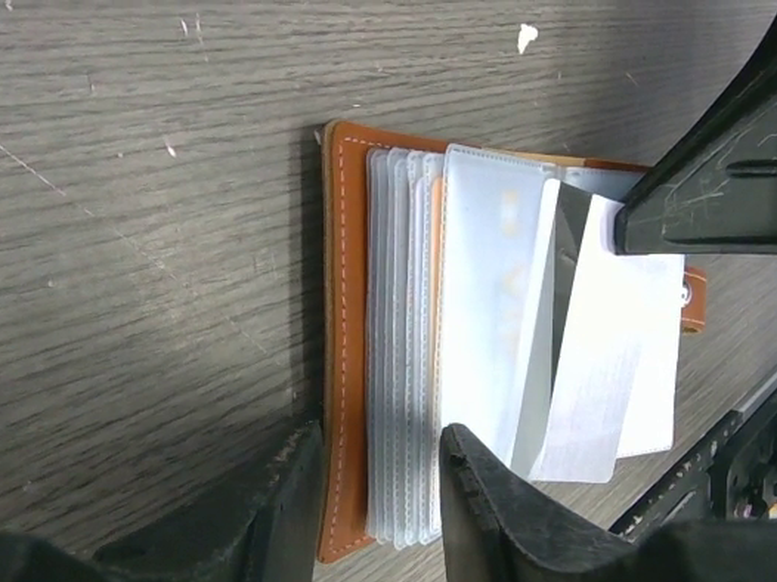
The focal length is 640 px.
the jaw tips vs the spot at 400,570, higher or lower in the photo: Higher
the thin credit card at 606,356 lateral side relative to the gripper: Right
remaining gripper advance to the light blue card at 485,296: 3.0 centimeters
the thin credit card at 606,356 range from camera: 19.1 centimeters
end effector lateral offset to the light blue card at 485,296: Right by 2.7 centimeters
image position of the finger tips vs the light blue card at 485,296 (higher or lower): Lower
